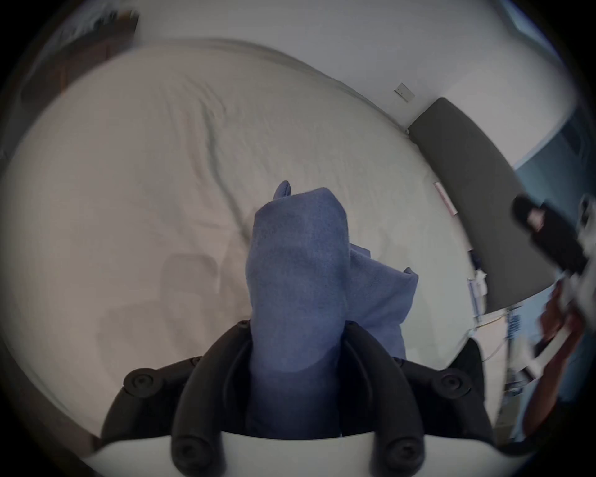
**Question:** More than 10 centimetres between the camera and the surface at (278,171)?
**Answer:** yes

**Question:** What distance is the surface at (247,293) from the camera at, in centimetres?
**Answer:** It's roughly 15.0 centimetres from the lens.

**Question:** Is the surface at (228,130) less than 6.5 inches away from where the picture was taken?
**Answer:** no

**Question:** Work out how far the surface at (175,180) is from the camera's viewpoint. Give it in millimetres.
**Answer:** Depth: 157 millimetres.

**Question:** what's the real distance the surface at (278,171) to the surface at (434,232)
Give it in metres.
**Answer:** Estimated: 0.469 metres.

